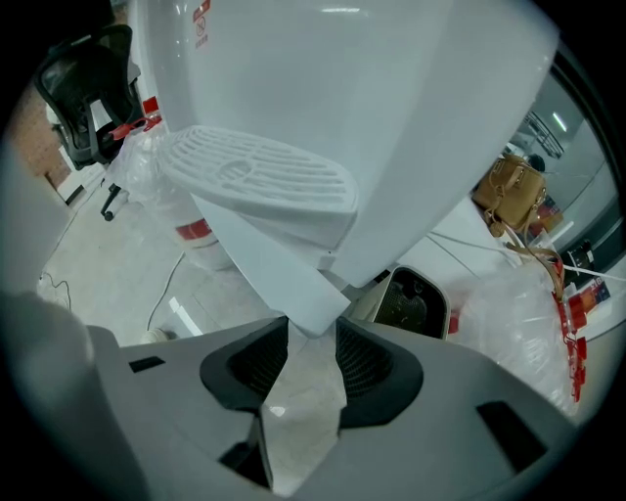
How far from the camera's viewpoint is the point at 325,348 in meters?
0.391

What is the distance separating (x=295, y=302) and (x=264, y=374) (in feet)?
0.184

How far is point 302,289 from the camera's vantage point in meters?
0.116

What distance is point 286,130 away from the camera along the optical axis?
2.85 inches

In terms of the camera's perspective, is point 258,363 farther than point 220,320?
No

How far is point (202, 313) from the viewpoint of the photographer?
40.0 centimetres

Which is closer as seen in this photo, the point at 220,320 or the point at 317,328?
the point at 317,328

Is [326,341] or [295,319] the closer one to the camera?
[295,319]

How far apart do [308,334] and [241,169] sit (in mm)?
122

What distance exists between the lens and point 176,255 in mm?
478

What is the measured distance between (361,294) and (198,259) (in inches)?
21.94

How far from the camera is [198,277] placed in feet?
1.489

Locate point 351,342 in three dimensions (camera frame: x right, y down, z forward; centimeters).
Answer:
(2.5, 6.4, 8.7)

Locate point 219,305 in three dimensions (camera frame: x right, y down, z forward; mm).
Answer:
(-312, 195, 421)

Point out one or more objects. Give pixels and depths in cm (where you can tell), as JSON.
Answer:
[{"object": "drip tray", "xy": [254, 176]}, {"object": "black container", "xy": [411, 298], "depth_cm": 35.6}, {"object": "cabinet door", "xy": [265, 259]}]

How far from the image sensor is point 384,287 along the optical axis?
0.298m

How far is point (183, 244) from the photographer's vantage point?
1.094 ft

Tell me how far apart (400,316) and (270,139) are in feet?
1.455
